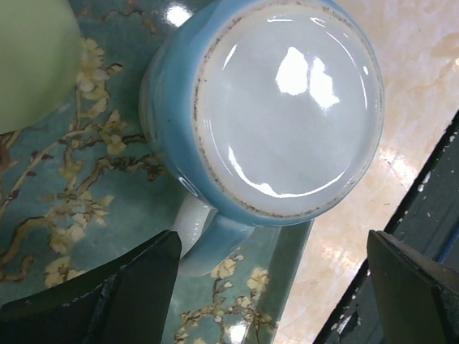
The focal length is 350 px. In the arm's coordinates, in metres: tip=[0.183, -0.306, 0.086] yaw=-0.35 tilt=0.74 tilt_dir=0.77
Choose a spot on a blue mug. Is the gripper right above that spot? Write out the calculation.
Blue mug: at (263, 91)
Going straight down, the gripper lands at: (230, 203)
Offset right in the picture ≈ -0.014 m (measured parallel to the ground, though from here the point appears right of the landing spot)
Offset up in the picture ≈ 0.059 m
Picture right, in the arm's axes = (cos(yaw), sin(yaw)) = (cos(-0.35), sin(-0.35)) = (0.939, -0.343)
Picture up, in the arm's axes = (-sin(yaw), cos(yaw)) = (0.343, 0.939)
Move = offset right × picture right + offset up × picture up = -0.014 × (0.939, -0.343) + 0.059 × (0.343, 0.939) = (0.007, 0.060) m
Target = tip + move = (0.183, -0.306) + (0.007, 0.060) = (0.190, -0.246) m
Length of the move = √(0.007² + 0.060²) = 0.060 m
Lined up (within 0.02 m)? 0.060 ≥ 0.02, so no
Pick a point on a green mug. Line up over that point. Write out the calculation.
Green mug: at (2, 46)
Going straight down, the gripper lands at: (230, 203)
Offset right in the picture ≈ -0.080 m
Offset up in the picture ≈ 0.068 m
Picture right, in the arm's axes = (cos(yaw), sin(yaw)) = (cos(-0.35), sin(-0.35)) = (0.939, -0.343)
Picture up, in the arm's axes = (-sin(yaw), cos(yaw)) = (0.343, 0.939)
Move = offset right × picture right + offset up × picture up = -0.080 × (0.939, -0.343) + 0.068 × (0.343, 0.939) = (-0.052, 0.091) m
Target = tip + move = (0.183, -0.306) + (-0.052, 0.091) = (0.131, -0.215) m
Length of the move = √((-0.052)² + 0.091²) = 0.105 m
Lined up before moving (within 0.02 m)? 0.105 ≥ 0.02, so no
